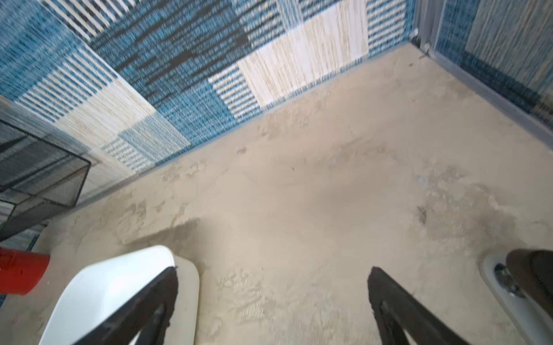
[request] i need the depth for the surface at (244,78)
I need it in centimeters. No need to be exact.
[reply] 42
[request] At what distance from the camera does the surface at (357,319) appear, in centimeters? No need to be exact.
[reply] 21
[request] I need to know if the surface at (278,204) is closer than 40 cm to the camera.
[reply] yes
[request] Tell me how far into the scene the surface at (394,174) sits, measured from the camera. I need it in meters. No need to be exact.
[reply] 0.27
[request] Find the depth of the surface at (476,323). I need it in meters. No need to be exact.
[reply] 0.17
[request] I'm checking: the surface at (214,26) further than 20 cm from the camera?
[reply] yes
